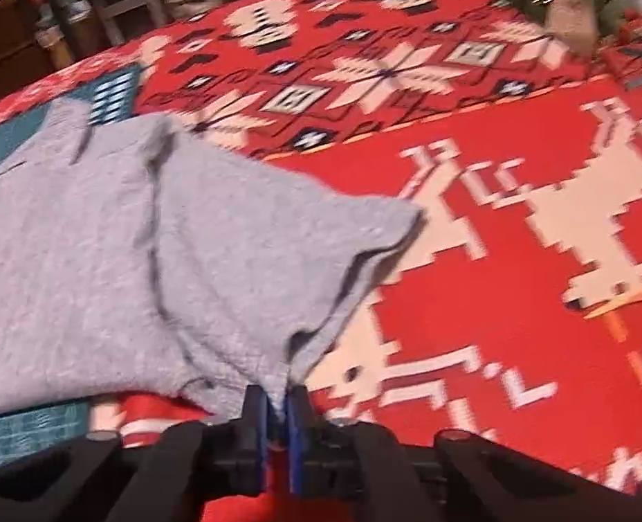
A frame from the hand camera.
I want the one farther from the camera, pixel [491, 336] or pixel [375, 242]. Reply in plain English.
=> Pixel [375, 242] is the more distant one.
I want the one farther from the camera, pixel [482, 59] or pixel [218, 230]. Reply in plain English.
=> Pixel [482, 59] is the more distant one.
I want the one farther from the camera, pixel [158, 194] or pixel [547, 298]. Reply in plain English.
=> Pixel [158, 194] is the more distant one.
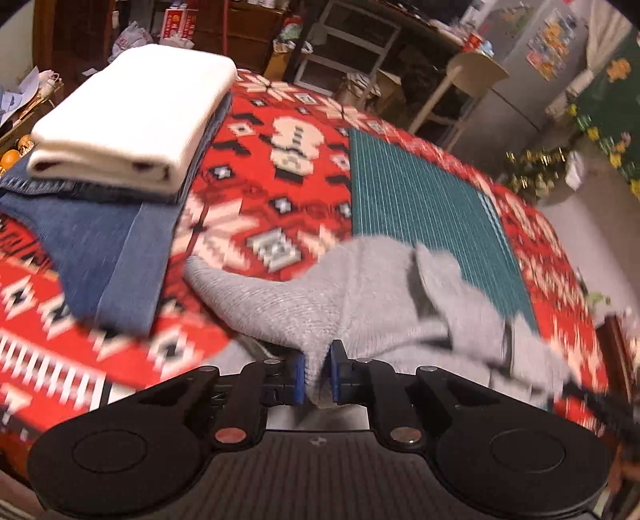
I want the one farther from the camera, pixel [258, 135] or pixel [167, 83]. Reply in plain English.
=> Pixel [258, 135] is the more distant one.
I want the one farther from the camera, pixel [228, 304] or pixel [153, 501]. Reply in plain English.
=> Pixel [228, 304] is the more distant one.
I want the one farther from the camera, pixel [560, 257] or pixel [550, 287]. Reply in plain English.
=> Pixel [560, 257] is the more distant one.
